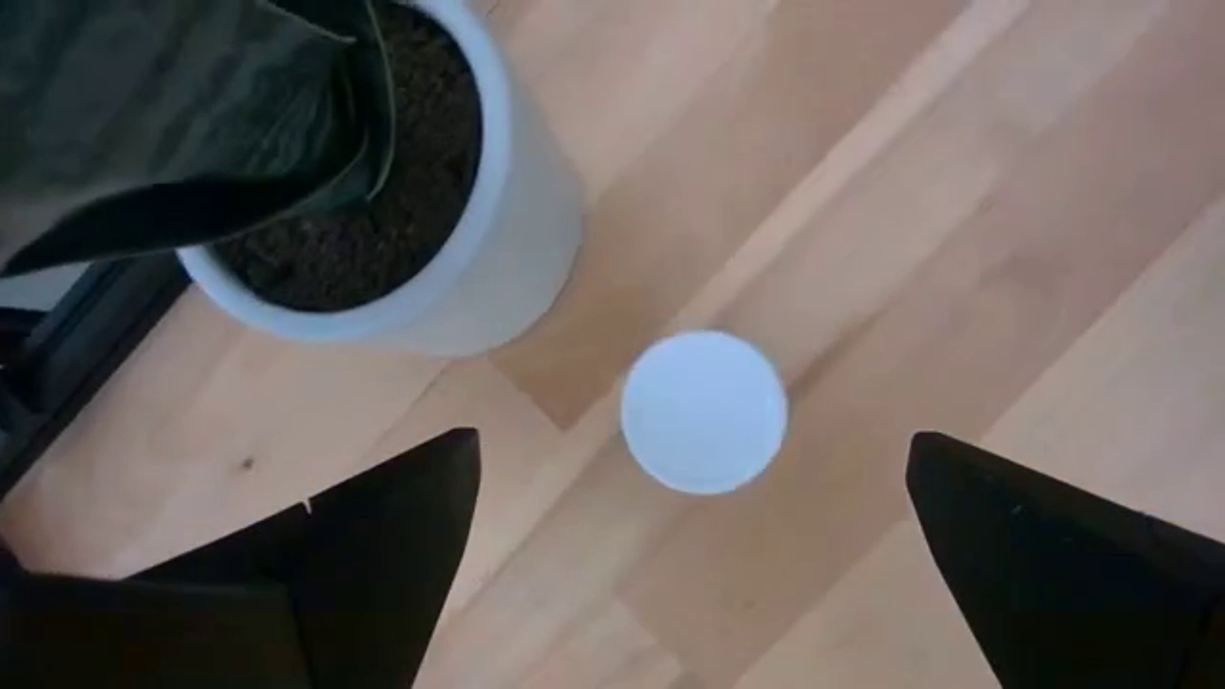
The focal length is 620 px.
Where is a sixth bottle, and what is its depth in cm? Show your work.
Location: (705, 408)
Edges: (621, 412), (787, 412)
Apparent span = 787 - 621 = 166 px
Real span: about 3.6 cm
Distance from the camera = focal length * real span / apparent span = 620 * 3.6 / 166 = 13.4 cm
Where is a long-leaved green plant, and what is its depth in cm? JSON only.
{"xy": [322, 165], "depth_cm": 12.0}
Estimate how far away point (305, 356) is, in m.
0.226
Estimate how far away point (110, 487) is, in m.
0.233
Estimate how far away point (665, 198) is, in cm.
21.3
